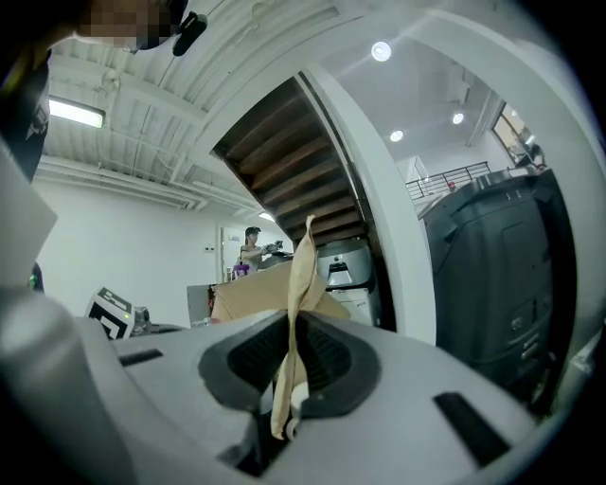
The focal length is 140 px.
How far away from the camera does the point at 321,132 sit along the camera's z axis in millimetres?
1291

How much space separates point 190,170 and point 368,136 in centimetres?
233.4

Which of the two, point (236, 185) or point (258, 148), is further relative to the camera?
point (236, 185)

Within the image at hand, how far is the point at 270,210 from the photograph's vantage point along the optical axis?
213.6 centimetres

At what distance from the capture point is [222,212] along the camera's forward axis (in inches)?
109.94

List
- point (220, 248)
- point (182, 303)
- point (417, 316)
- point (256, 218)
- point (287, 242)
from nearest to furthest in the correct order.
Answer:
point (417, 316), point (182, 303), point (220, 248), point (256, 218), point (287, 242)

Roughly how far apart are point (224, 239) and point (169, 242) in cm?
103.6

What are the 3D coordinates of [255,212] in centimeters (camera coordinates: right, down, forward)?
(-90.9, -63.0, 299.8)

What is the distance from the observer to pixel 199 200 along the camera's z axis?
208.3 cm

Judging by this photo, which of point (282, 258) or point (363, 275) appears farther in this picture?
point (282, 258)

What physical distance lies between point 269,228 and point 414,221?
3563 mm

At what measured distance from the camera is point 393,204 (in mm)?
388

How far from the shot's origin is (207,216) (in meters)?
2.55

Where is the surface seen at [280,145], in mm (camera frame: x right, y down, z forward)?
(-182, -1070, 1408)

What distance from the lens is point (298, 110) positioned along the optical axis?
1.13 meters

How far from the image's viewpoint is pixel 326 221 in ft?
7.16

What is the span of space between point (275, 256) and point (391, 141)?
19.236 feet

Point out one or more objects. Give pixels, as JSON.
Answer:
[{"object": "tan toothbrush pack", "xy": [301, 276]}]
